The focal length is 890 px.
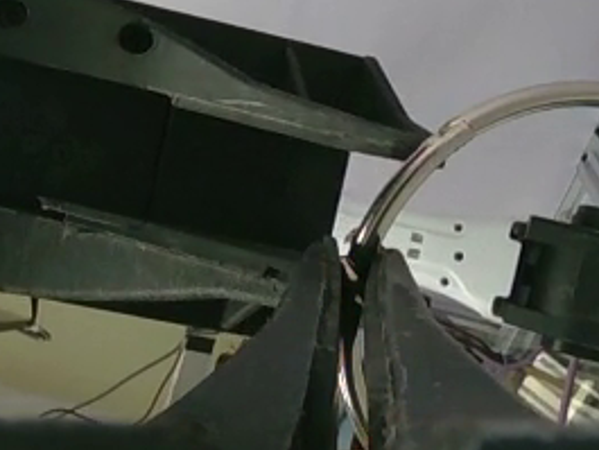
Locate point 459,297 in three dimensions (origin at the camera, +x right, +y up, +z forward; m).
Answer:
(0.097, -0.043, 0.536)

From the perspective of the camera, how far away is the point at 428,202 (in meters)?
0.87

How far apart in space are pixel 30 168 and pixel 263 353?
13.8cm

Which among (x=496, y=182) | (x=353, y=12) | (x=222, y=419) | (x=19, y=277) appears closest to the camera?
(x=222, y=419)

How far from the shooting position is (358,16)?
0.77 m

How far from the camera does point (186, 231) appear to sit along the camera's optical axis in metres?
0.21

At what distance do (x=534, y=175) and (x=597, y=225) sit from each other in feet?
1.12

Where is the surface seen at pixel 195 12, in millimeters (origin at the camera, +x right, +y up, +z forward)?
(-91, 188, 776)

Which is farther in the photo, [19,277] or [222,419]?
[19,277]

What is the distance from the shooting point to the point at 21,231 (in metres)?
0.21

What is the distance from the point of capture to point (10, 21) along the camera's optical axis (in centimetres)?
21.2

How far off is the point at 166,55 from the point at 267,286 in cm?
6.0

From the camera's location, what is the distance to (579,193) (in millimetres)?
819

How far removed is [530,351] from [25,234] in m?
0.68

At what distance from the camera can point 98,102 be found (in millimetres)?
217

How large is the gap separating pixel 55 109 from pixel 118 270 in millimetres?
44

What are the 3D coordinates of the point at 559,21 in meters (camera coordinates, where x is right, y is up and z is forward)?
(0.233, 0.182, 0.766)

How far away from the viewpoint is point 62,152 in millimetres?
219

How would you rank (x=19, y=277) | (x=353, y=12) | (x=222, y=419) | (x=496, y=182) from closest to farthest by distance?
(x=222, y=419)
(x=19, y=277)
(x=353, y=12)
(x=496, y=182)

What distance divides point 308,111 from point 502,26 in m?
0.64

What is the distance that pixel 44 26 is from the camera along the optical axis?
8.24 inches
